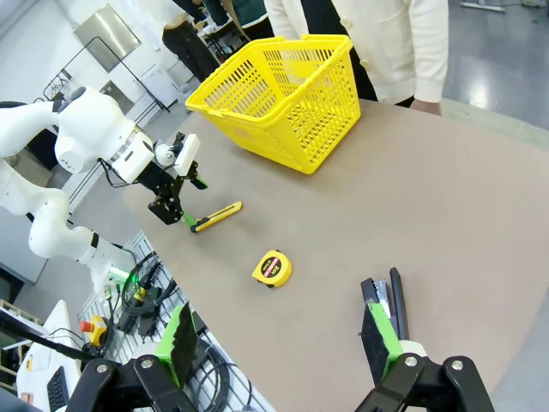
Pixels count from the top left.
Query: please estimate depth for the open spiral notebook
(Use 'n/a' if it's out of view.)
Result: n/a
Query: Please give distance of the yellow-and-black utility knife seen at (216, 217) from pixel (195, 281). (Use 'n/a' if it's out of view.)
Result: about 15.1 centimetres
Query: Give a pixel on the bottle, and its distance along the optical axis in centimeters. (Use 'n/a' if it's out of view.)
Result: n/a
Query: Compute the depth of the yellow tape measure in camera coordinates. (Use 'n/a' if it's out of view.)
Result: about 51.8 centimetres
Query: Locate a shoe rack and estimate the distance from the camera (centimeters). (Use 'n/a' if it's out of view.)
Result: n/a
